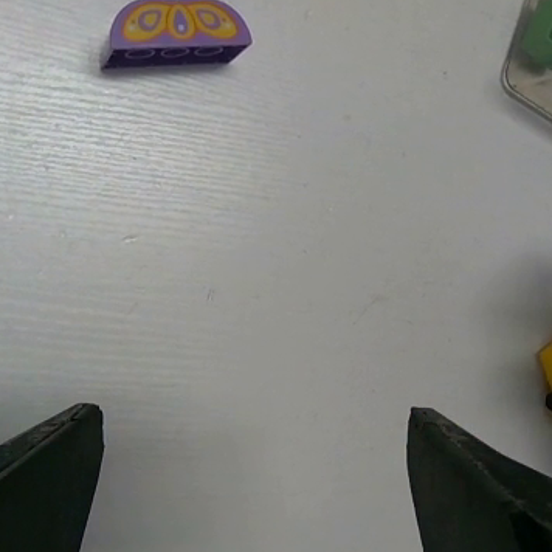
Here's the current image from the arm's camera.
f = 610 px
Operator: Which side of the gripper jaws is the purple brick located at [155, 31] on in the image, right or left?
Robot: left
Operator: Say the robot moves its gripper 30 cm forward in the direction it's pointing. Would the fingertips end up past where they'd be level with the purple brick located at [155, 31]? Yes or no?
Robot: yes
